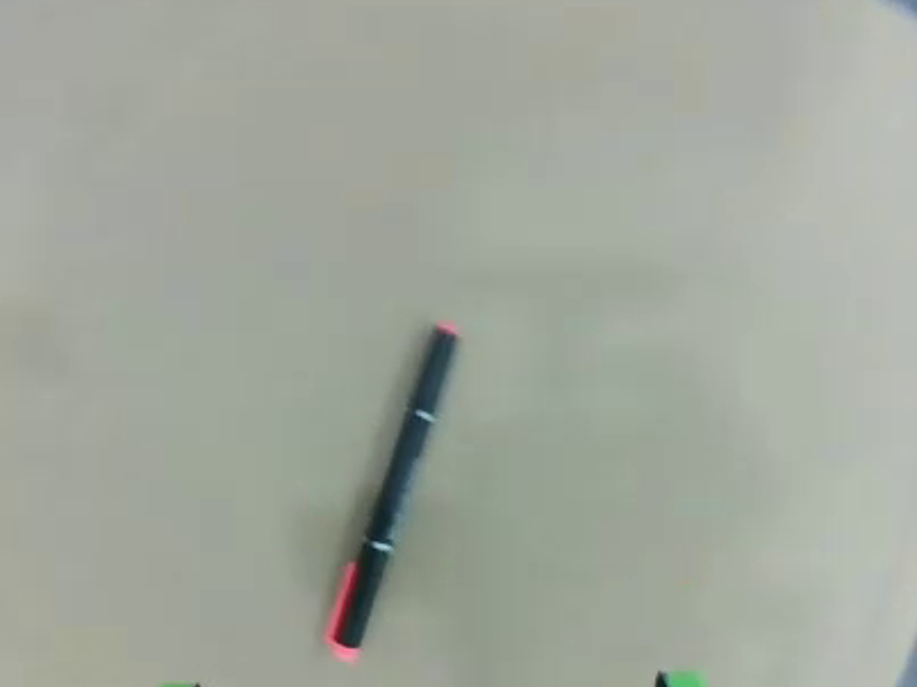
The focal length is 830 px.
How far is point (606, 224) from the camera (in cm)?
31.0
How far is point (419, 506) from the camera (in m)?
0.319
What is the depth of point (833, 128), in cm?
31.3
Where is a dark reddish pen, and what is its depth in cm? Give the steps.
Location: (360, 581)
Endpoints: (337, 653), (449, 323)
Size in the image = sqrt((449 - 337)^2 + (653 - 323)^2) = 348 px
Physical size ≈ 13.3 cm
Distance from the camera = focal length * physical size / size in the image = 830 * 13.3 / 348 = 31.7 cm
